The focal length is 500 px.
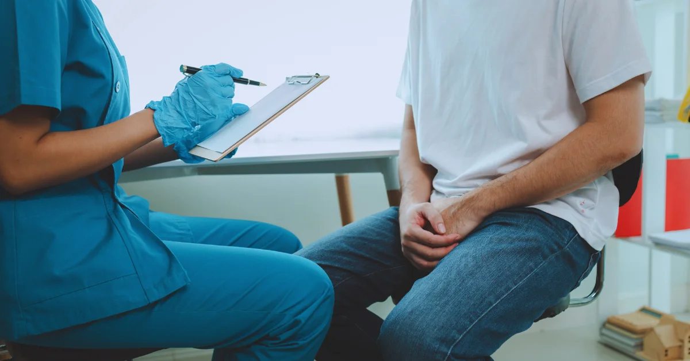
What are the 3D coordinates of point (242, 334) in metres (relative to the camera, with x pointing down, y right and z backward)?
(0.23, -0.15, -0.74)

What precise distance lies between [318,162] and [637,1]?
99 cm

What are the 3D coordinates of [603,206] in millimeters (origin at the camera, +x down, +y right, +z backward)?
(46, 450, -875)

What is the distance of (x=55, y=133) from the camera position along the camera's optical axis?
67cm

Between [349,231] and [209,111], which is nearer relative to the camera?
[209,111]

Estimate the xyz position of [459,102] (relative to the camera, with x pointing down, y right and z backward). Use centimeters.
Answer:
(-15, 23, -99)

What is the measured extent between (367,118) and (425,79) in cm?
74

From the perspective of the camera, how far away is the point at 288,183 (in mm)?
1856

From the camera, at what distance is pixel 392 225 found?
1.05 metres

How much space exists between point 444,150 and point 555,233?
29 centimetres

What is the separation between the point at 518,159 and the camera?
0.90 metres

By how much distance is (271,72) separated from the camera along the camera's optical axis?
1750 millimetres

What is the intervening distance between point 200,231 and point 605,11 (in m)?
0.84

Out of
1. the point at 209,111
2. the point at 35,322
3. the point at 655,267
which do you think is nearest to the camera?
the point at 35,322

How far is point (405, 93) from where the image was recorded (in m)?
1.18

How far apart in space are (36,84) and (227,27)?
117 cm

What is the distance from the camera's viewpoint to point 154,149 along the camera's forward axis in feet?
3.25

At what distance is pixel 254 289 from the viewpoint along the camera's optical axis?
73 centimetres

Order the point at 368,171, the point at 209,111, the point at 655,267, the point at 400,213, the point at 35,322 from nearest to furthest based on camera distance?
1. the point at 35,322
2. the point at 209,111
3. the point at 400,213
4. the point at 368,171
5. the point at 655,267

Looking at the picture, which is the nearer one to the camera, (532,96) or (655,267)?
(532,96)

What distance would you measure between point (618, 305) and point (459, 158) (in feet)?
4.75

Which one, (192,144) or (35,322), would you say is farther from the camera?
(192,144)

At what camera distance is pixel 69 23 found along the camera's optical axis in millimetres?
686
